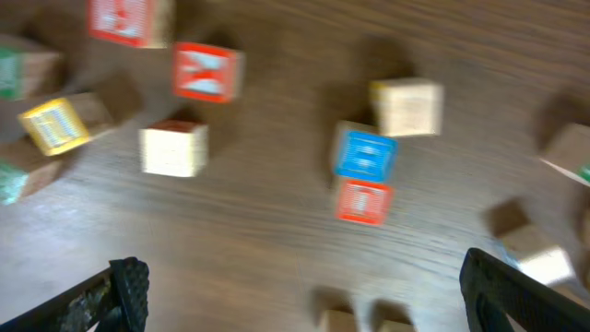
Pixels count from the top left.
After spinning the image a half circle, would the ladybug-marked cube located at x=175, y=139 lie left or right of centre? Right
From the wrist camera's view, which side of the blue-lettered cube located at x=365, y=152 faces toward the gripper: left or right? Left
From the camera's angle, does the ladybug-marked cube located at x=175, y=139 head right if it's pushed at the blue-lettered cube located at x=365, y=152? Yes
